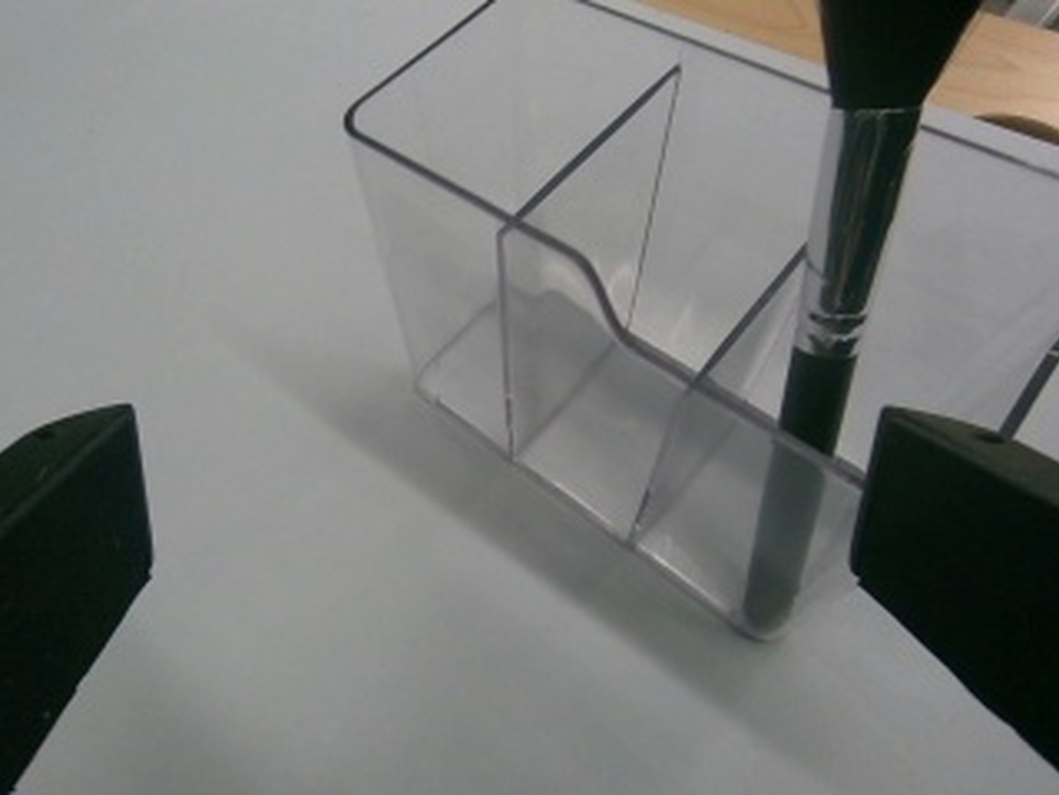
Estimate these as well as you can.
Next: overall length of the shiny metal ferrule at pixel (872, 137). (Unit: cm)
4.5

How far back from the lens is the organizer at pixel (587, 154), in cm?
14.0

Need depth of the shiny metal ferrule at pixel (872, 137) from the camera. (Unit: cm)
12.1

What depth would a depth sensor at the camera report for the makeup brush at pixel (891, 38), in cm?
11.2

